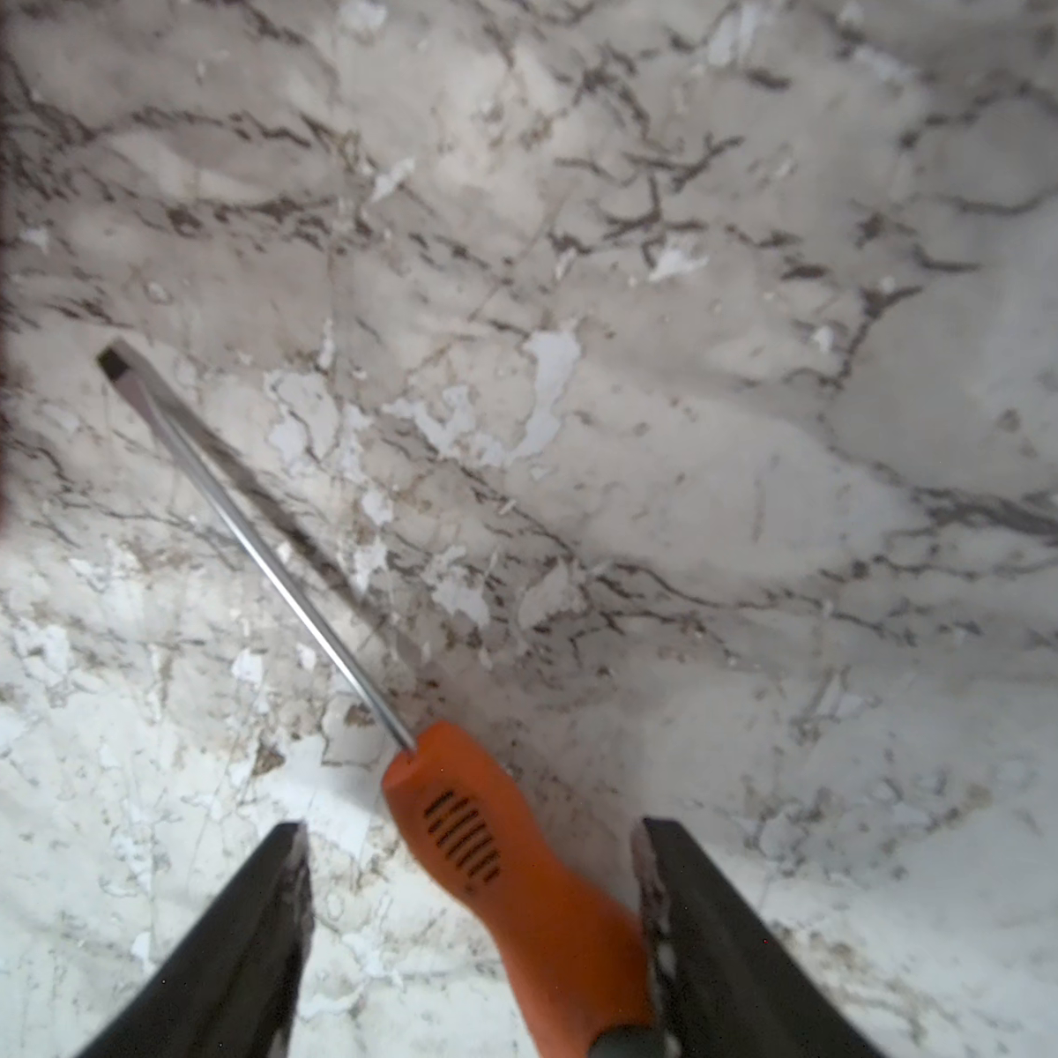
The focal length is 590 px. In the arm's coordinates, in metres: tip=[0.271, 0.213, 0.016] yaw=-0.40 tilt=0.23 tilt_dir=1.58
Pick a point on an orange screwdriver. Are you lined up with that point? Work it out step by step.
Orange screwdriver: pixel (570, 942)
Going straight down, the gripper lands at: (461, 864)
Offset right in the picture: about 0.016 m
Offset up in the picture: about -0.003 m
Picture right, in the arm's axes = (cos(yaw), sin(yaw)) = (cos(-0.40), sin(-0.40)) = (0.921, -0.389)
Picture up, in the arm's axes = (-sin(yaw), cos(yaw)) = (0.389, 0.921)
Move = offset right * picture right + offset up * picture up = 0.016 * (0.921, -0.389) + (-0.003) * (0.389, 0.921) = (0.014, -0.009) m
New position = tip + move = (0.271, 0.213) + (0.014, -0.009) = (0.285, 0.204) m
Length of the move = sqrt(0.014^2 + (-0.009)^2) = 0.017 m
Lined up (within 0.02 m)? 0.017 < 0.02, so yes
